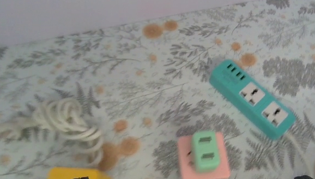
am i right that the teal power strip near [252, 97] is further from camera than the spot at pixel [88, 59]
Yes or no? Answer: No.
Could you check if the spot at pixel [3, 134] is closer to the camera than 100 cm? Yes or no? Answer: Yes.
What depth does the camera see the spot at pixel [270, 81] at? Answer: About 42.9 cm from the camera.
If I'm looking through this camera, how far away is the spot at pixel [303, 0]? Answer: Estimated at 52.5 cm.
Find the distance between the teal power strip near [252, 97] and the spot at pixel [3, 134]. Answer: Straight line: 41.6 cm.
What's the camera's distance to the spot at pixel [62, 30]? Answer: It's 49.3 cm away.
